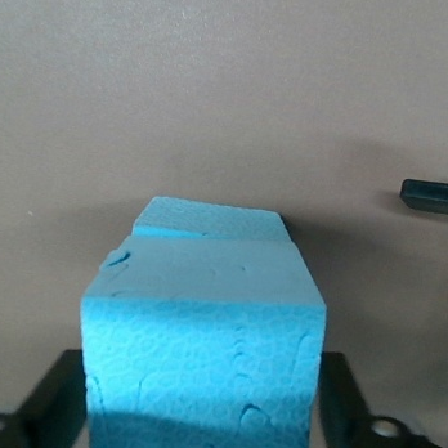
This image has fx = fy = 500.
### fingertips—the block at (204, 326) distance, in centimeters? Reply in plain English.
My estimate: 5.4 cm.

